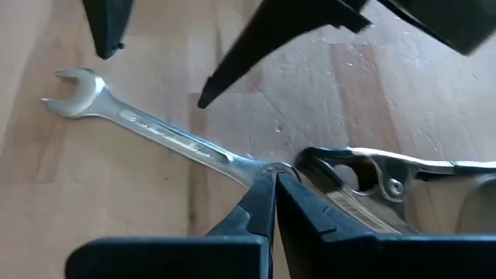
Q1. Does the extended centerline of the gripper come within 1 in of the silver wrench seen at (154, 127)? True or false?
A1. False

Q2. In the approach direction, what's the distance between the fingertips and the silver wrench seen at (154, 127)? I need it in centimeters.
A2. 3.0

